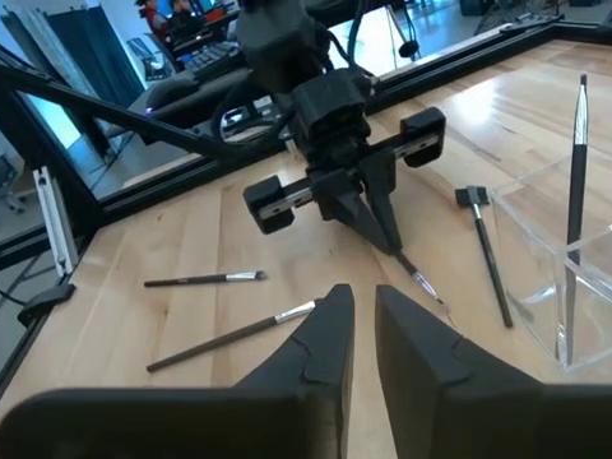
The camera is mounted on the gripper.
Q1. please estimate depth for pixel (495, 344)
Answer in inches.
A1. Somewhere near 8.8in.

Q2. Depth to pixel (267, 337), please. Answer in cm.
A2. Looks like 29.5cm.

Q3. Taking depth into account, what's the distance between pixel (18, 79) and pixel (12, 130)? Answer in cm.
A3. Around 6.4cm, point to point.

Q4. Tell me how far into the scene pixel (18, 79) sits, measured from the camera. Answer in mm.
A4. 510mm or so.

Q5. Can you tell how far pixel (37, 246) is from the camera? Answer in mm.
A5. 604mm.

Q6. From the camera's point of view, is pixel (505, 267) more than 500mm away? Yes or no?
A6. No.

